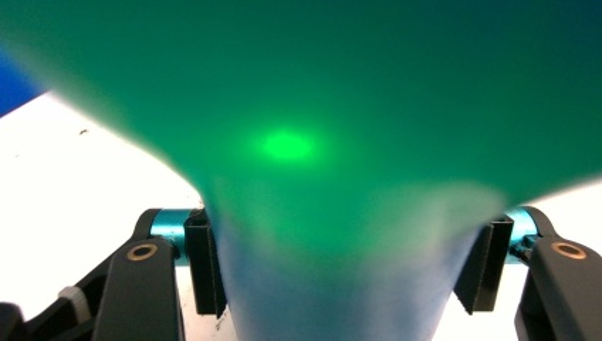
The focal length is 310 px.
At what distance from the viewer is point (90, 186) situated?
0.195 metres

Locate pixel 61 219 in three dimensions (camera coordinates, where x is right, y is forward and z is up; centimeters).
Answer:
(-13.9, 17.8, -2.9)

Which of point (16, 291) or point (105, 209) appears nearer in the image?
point (16, 291)

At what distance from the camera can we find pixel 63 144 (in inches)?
8.82

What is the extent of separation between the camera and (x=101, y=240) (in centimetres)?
16.8

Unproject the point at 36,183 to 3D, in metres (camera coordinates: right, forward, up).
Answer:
(-0.171, 0.197, -0.009)

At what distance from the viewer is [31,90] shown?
0.262 meters

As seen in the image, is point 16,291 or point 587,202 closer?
point 16,291

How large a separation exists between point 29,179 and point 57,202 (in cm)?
3.5

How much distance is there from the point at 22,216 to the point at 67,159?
0.047 meters

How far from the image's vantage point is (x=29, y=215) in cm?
18.1

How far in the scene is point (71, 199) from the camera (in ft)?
0.617

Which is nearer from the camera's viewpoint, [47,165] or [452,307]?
[452,307]

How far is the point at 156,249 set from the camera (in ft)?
0.213

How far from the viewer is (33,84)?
261 millimetres

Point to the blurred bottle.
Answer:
[320,142]

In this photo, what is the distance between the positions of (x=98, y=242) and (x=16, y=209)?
0.214 feet

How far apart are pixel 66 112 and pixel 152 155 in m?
0.104
